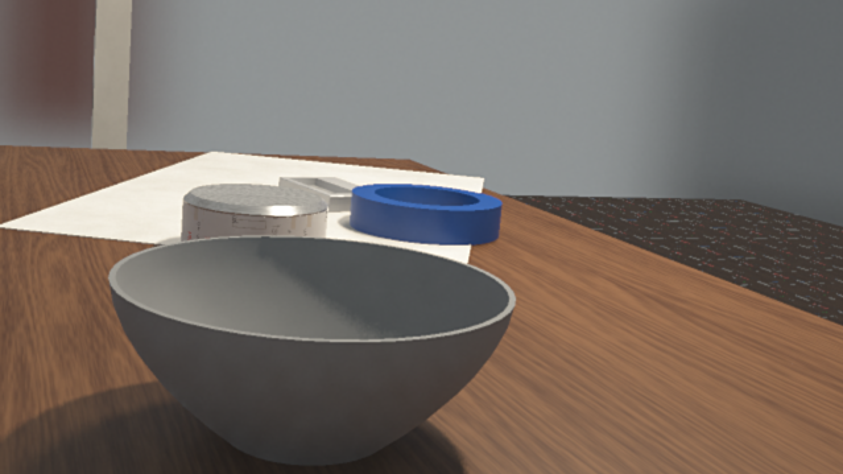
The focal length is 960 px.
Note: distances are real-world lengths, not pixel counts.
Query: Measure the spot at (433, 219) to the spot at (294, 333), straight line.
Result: ~28 centimetres.
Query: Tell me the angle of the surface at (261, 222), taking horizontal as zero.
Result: ~89 degrees.
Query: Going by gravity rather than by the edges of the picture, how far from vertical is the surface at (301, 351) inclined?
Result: ~11 degrees.
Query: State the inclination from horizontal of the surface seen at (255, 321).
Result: ~50 degrees.
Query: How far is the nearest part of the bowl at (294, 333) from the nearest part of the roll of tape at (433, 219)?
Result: ~25 centimetres.
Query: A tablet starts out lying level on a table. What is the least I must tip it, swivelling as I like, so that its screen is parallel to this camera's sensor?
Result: ~78 degrees.
